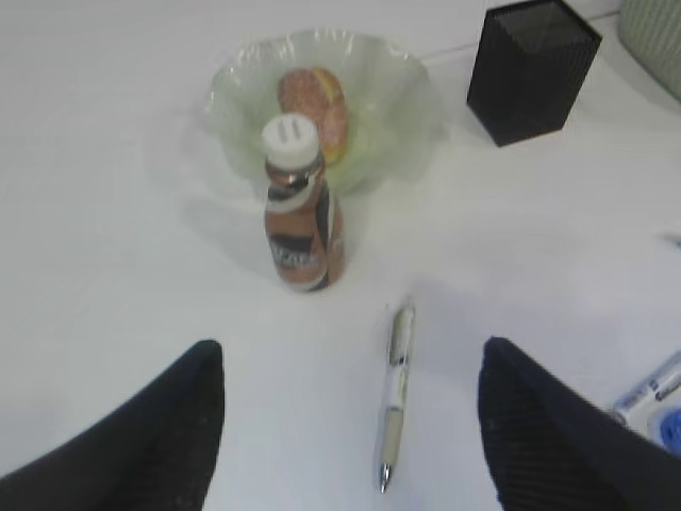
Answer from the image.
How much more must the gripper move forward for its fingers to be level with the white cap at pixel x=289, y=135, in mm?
203 millimetres in the pointing direction.
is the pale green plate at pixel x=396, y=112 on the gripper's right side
yes
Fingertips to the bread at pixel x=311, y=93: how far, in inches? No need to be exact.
It measures 15 inches.
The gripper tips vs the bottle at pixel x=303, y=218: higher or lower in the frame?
In the frame, the gripper tips appear lower than the bottle at pixel x=303, y=218.
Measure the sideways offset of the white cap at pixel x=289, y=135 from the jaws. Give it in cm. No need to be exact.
For the white cap at pixel x=289, y=135: 3 centimetres left.
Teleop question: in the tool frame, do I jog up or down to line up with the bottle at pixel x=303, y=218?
To aim directly at the bottle at pixel x=303, y=218, the end effector must shift, in its own frame, down.
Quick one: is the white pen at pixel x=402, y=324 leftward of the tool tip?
no
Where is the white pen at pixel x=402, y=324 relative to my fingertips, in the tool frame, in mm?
The fingertips will meet the white pen at pixel x=402, y=324 after a gripper-frame move of 44 millimetres right, 133 millimetres down and 251 millimetres forward.
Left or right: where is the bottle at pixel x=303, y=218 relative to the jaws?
Looks like left.
